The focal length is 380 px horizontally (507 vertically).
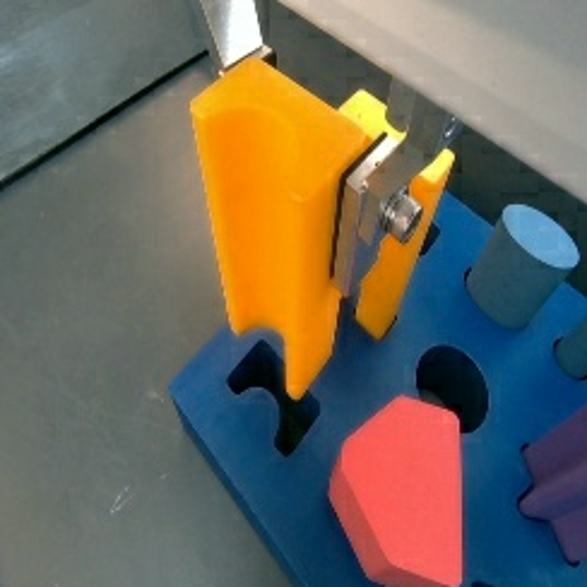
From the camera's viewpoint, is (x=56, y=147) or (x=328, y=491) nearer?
(x=328, y=491)

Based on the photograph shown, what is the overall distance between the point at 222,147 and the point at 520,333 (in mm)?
220

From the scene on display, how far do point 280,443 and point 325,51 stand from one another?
0.29m

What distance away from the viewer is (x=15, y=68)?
348mm

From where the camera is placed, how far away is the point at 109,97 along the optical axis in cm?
39.3

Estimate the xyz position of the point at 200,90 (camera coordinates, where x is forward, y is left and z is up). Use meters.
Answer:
(0.426, 0.107, 0.176)

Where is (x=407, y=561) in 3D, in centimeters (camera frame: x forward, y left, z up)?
(14.2, -4.3, -7.6)

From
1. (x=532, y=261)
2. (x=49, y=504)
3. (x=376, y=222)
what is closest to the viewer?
(x=376, y=222)

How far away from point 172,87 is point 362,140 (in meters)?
0.38

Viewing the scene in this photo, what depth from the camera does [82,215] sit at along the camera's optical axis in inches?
13.28

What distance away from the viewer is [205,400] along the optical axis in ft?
0.71

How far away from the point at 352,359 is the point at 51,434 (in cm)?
20.9

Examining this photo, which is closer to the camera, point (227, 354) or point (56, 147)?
point (227, 354)

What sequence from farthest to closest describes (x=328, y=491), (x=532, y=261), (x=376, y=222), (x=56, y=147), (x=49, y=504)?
(x=56, y=147) > (x=49, y=504) > (x=532, y=261) > (x=328, y=491) > (x=376, y=222)

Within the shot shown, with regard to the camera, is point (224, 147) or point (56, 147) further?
point (56, 147)

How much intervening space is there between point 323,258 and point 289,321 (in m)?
0.03

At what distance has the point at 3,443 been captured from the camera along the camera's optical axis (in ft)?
0.81

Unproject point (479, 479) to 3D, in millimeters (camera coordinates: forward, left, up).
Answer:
(207, -102, -76)

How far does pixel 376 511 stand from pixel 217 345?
12.3cm

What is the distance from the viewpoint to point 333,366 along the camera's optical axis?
23.2 cm

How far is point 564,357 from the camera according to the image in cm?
23.6

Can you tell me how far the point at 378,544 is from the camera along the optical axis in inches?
5.74

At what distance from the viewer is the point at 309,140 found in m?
0.11
